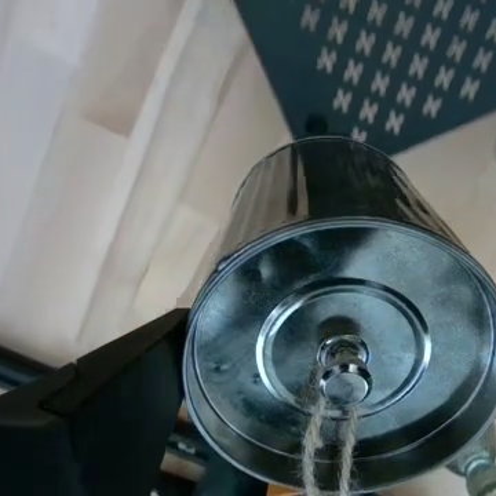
> whats the distance gripper tips -> the silver tin at <342, 360>
Tell me briefly.
Close to 1.5 centimeters.
